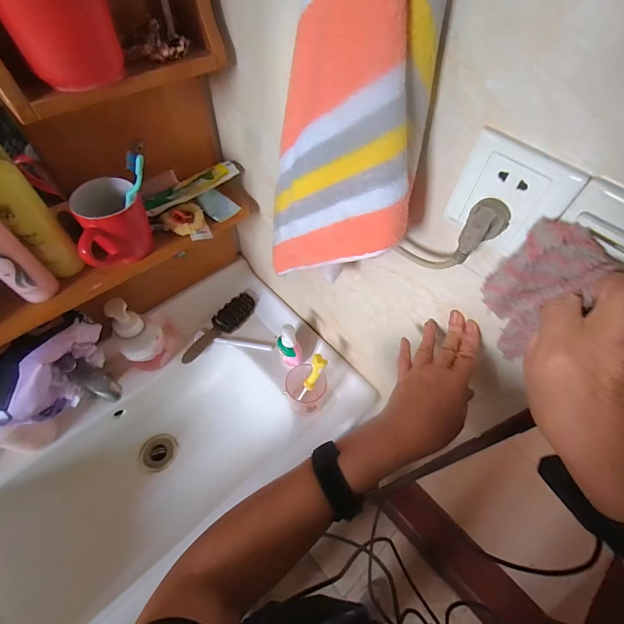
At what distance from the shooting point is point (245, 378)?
74.3 centimetres

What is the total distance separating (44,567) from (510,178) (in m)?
0.880

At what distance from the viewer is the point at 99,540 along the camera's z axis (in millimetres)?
636

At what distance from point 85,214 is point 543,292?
52.5 cm

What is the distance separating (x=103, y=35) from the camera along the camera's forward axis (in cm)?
34.8

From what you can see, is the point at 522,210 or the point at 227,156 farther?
the point at 227,156

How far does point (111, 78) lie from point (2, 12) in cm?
8.8

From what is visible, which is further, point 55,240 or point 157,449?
point 157,449

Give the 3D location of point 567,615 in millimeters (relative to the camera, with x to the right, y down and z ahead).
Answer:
(811, 966, 1008)

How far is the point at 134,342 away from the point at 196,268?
0.207 m

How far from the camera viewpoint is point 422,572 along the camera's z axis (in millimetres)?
1106

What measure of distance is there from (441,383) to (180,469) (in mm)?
625

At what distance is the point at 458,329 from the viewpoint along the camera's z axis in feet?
1.285

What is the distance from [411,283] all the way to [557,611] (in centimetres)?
134.4

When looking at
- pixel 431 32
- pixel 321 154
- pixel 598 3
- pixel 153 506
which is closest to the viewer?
pixel 598 3

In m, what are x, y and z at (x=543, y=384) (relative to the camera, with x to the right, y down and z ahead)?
(0.172, 0.055, 0.242)

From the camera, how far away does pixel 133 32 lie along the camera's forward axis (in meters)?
0.440

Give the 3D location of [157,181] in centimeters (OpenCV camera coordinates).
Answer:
(-24.4, -20.5, 54.0)

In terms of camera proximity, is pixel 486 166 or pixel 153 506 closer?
pixel 486 166

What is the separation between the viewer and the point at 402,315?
0.482 meters

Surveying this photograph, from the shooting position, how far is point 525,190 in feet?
0.851

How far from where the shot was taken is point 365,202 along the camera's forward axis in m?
0.307

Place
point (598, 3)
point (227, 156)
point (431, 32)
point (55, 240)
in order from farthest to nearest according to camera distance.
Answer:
point (227, 156), point (55, 240), point (431, 32), point (598, 3)
